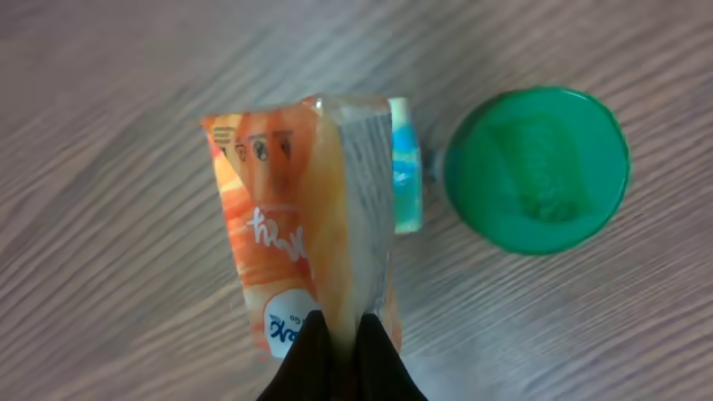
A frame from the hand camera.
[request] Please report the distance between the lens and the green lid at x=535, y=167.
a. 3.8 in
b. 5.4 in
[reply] b
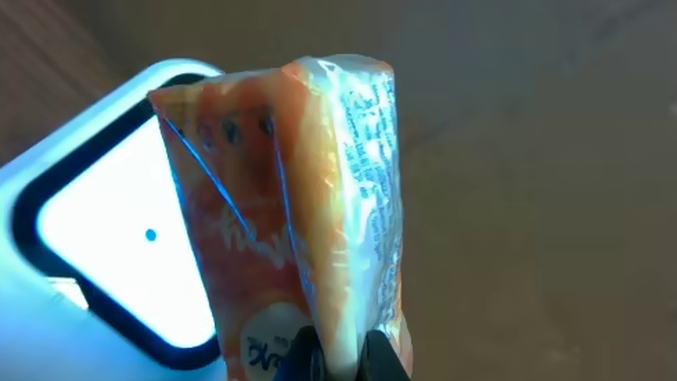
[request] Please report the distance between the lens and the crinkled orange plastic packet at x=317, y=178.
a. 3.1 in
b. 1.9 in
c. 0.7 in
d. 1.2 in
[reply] a
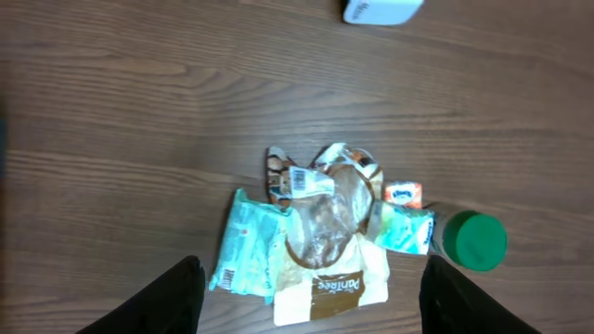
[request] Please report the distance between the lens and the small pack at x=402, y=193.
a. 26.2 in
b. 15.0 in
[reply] b
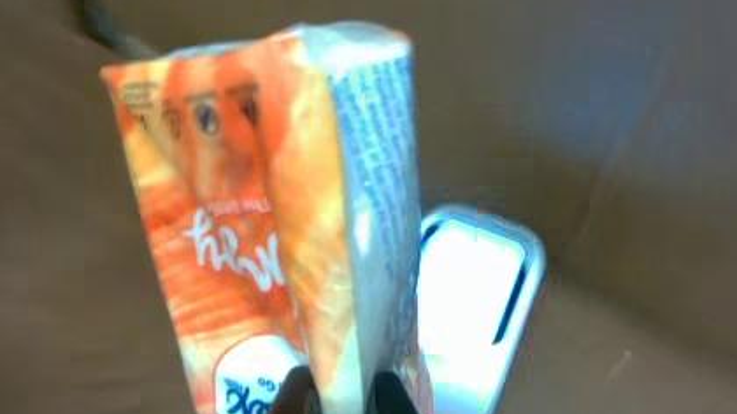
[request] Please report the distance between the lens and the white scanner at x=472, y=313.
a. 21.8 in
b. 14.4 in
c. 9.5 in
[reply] b
